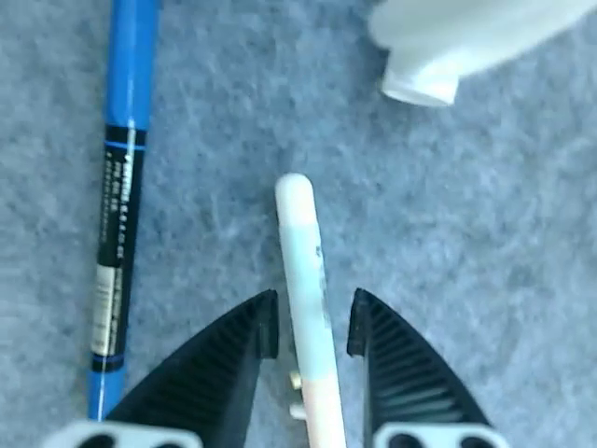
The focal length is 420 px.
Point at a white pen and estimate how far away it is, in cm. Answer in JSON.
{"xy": [306, 280], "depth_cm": 12.4}
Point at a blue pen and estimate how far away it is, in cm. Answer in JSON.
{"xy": [119, 187], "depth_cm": 11.8}
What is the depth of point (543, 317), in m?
0.14
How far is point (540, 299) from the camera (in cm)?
14.1
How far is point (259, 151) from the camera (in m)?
0.13
